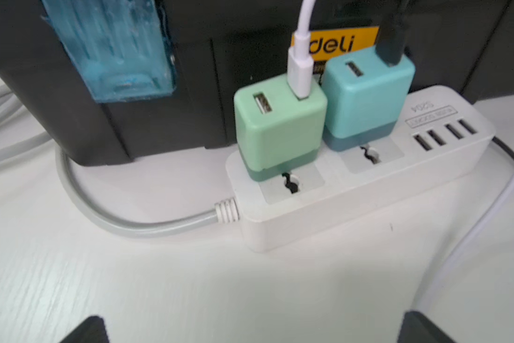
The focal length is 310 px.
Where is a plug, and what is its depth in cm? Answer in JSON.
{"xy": [278, 119], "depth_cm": 15.0}
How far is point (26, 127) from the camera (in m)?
0.26
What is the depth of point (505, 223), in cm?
18.5
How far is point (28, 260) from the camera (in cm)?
19.0
